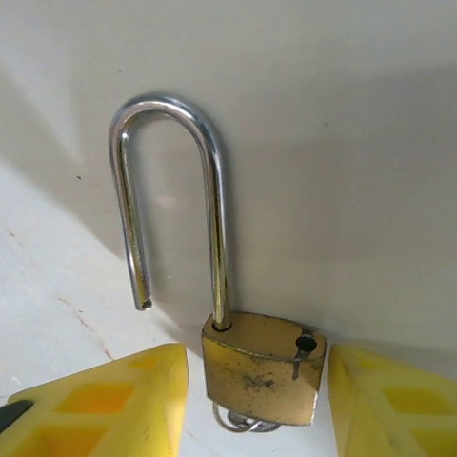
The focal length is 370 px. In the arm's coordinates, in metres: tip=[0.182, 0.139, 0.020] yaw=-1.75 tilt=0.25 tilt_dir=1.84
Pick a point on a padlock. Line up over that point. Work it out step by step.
Padlock: at (259, 371)
Spot straight below the gripper: (258, 362)
Error right in the picture ≈ 0.001 m
Error up in the picture ≈ 0.004 m
Picture right, in the arm's axes = (cos(yaw), sin(yaw)) = (cos(-1.75), sin(-1.75)) = (-0.178, -0.984)
Picture up, in the arm's axes = (-sin(yaw), cos(yaw)) = (0.984, -0.178)
Move = error right × picture right + error up × picture up = 0.001 × (-0.178, -0.984) + 0.004 × (0.984, -0.178) = (0.004, -0.002) m
Target = tip + move = (0.182, 0.139) + (0.004, -0.002) = (0.186, 0.137) m
Length of the move = √(0.004² + (-0.002)²) = 0.004 m
Lined up to begin with (within 0.02 m)? 0.004 < 0.02, so yes
